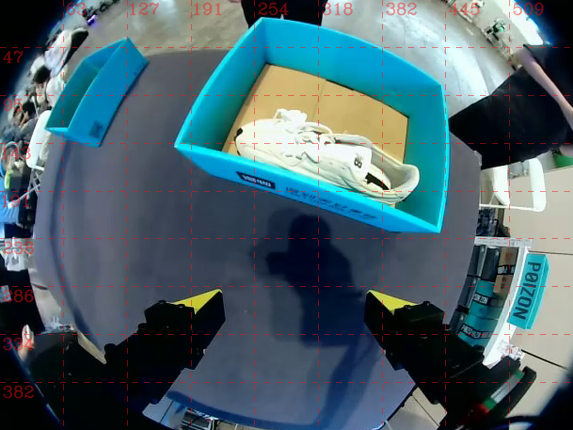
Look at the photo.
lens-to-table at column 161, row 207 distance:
13.4 inches
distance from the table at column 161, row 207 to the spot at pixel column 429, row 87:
23.1 inches
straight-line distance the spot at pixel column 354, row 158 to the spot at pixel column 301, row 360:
15.5 inches
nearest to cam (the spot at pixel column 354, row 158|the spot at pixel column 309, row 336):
the spot at pixel column 354, row 158
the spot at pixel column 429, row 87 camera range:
9.9 inches
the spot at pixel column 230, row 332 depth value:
13.0 inches
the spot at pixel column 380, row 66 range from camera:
10.5 inches
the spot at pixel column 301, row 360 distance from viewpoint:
13.0 inches
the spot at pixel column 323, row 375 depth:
12.9 inches
